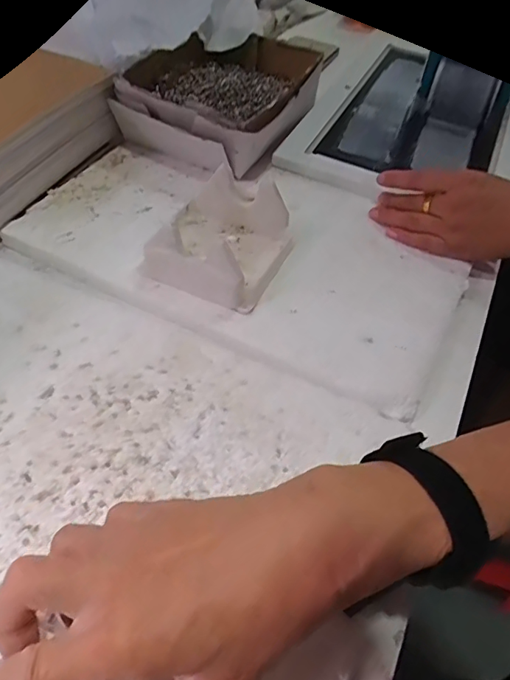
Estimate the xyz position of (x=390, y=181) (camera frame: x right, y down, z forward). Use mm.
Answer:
(134, -156, 510)

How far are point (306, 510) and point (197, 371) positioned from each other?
0.18 meters

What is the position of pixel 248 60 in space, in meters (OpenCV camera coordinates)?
(-0.008, -0.367, 0.678)

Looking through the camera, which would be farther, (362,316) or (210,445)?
(362,316)

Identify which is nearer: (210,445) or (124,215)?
(210,445)

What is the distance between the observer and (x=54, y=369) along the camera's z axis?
14.95 inches

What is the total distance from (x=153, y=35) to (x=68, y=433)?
49.2cm

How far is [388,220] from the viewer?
514mm

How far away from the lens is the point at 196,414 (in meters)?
0.36

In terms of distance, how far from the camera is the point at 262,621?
0.659 feet

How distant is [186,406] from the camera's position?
1.202 ft

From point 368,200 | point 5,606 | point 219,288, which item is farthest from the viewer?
point 368,200

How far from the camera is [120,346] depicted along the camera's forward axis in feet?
1.30

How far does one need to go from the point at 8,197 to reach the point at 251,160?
23.8 cm

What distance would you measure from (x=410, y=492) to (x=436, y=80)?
59.3 cm

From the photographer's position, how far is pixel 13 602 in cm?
22.6

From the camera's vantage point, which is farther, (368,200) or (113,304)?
(368,200)

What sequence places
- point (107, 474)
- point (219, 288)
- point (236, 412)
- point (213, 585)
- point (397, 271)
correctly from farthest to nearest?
1. point (397, 271)
2. point (219, 288)
3. point (236, 412)
4. point (107, 474)
5. point (213, 585)

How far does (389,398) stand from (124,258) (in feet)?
0.85

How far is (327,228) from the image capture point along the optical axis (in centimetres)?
50.6

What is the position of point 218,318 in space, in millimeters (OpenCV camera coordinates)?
(-30, -18, 424)

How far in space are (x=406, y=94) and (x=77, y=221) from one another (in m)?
0.52

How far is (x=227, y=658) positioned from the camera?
0.21 metres
